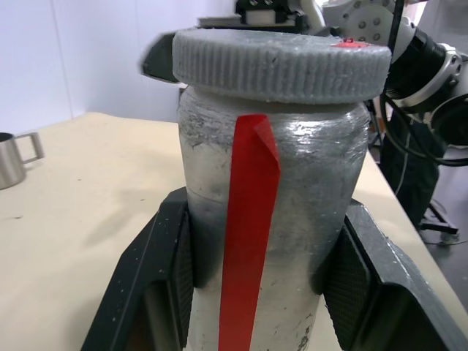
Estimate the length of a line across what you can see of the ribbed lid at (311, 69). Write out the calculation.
Physical size ≈ 4.6 cm
Endpoints: (173, 60), (387, 75)
Size in the image = sqrt((387 - 173)^2 + (75 - 60)^2) = 215 px
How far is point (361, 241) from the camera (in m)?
0.065
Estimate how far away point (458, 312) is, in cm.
24.6
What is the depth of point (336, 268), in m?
0.074
